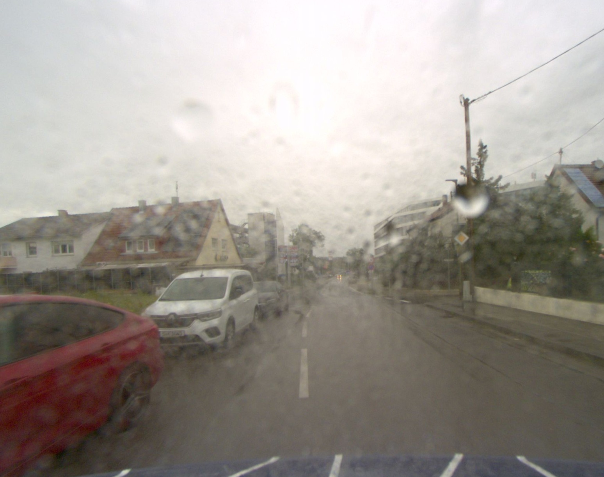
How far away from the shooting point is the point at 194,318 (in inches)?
286

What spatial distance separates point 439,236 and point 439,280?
3.41 meters

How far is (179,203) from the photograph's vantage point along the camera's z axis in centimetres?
3745

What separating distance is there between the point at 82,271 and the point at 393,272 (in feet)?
90.4

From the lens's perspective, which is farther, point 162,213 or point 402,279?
point 162,213

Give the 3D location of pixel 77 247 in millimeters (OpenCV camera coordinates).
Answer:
(-20585, 1057, 35771)

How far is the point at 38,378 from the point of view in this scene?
2919 millimetres

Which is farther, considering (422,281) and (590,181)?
(590,181)

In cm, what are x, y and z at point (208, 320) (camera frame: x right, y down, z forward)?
(-183, 167, 723)

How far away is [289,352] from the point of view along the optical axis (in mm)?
7574

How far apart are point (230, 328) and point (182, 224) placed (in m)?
28.9

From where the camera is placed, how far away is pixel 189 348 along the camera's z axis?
7.12 metres

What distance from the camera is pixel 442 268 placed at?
25894 millimetres

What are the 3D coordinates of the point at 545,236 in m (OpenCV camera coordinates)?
(17.59, -0.14, 23.88)

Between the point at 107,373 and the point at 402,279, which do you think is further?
the point at 402,279

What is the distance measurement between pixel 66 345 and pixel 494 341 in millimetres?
8553

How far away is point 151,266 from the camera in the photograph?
29281 mm

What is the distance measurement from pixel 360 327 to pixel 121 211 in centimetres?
3520

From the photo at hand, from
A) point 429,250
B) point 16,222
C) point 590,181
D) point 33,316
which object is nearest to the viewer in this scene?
point 33,316

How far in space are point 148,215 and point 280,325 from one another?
1179 inches

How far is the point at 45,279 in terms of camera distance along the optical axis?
32147mm

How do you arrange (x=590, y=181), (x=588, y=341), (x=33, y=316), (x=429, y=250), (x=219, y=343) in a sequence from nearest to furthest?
1. (x=33, y=316)
2. (x=219, y=343)
3. (x=588, y=341)
4. (x=429, y=250)
5. (x=590, y=181)

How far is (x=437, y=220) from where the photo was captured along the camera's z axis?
108ft
